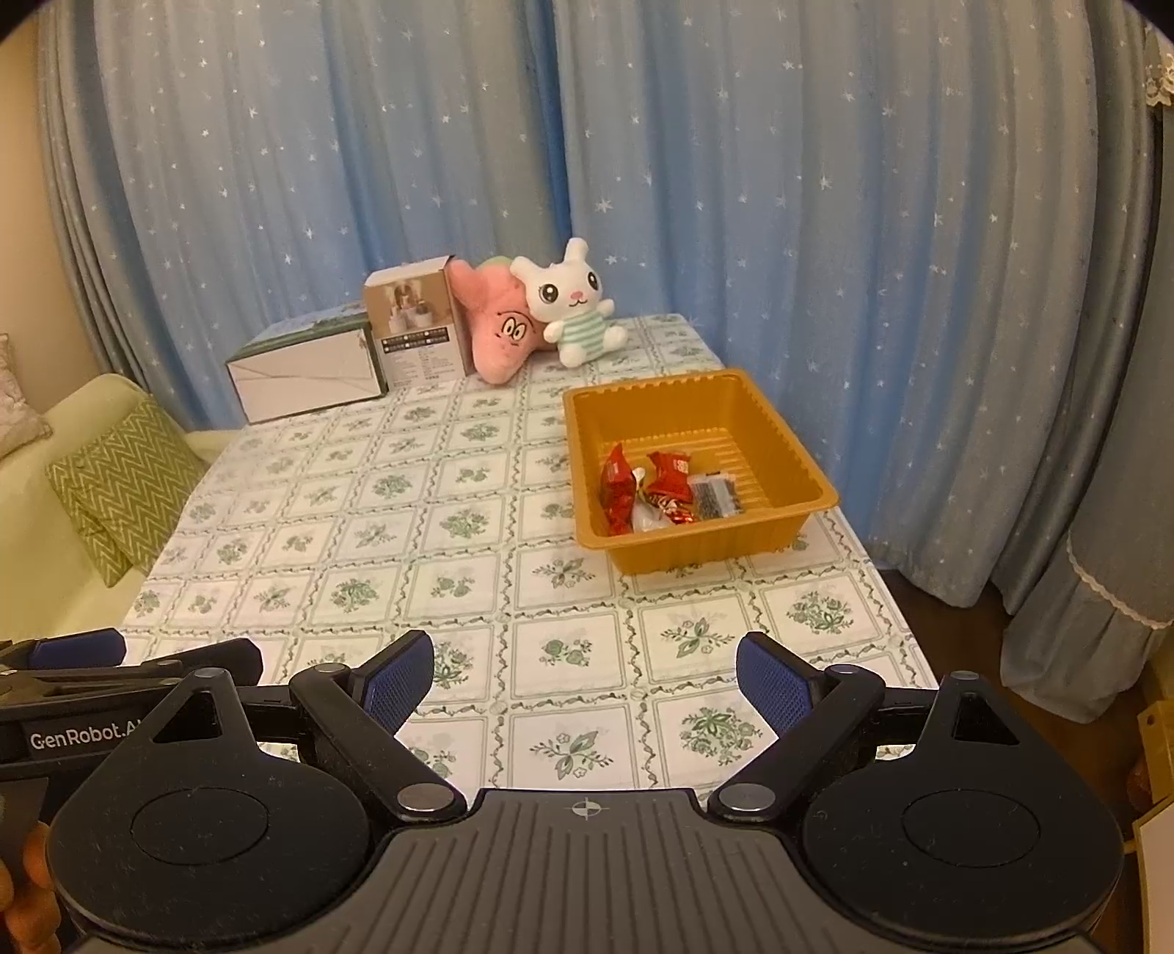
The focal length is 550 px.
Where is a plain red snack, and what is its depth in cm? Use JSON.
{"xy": [617, 485], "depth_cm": 48.1}
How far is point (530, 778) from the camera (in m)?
0.328
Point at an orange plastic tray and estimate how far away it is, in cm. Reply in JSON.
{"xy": [715, 415], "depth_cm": 62.5}
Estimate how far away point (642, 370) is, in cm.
77.6
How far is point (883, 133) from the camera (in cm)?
69.0
